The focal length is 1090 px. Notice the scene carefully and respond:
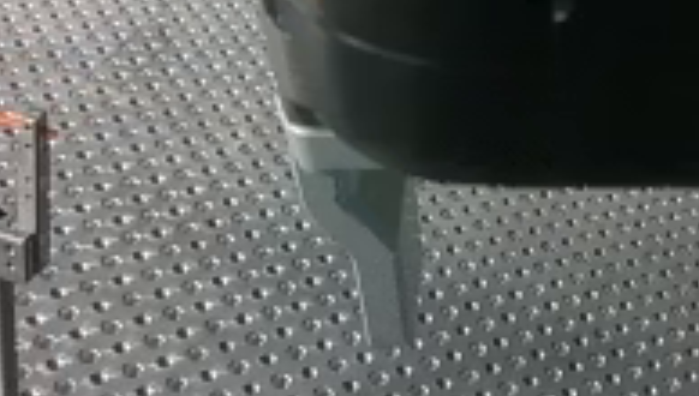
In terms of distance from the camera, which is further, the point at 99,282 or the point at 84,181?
the point at 84,181

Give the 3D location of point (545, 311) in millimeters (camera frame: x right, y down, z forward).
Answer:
(103, 60, 569)

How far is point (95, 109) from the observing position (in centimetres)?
65.0

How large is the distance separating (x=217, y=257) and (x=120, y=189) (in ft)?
0.23

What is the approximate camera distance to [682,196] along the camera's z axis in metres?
0.68

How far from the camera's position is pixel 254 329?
0.53m

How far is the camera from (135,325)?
52.1cm

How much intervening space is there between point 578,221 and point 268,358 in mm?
219

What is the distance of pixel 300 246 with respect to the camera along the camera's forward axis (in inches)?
22.95

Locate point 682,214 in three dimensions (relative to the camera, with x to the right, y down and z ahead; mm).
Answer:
(206, 9, 659)

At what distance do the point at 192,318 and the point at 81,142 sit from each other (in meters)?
0.14

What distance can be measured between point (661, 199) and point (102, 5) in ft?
1.24

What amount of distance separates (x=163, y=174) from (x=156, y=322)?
0.373 ft

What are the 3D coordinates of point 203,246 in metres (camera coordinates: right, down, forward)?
(-0.073, 0.025, 0.572)

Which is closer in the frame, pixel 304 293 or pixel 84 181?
pixel 304 293

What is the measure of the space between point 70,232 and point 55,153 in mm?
65

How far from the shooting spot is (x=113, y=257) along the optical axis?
55.6cm

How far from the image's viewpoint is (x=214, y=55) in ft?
2.35

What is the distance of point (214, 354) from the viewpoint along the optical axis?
514mm

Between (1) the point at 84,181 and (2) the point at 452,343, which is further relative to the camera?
(1) the point at 84,181

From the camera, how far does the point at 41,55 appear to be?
68.4 centimetres
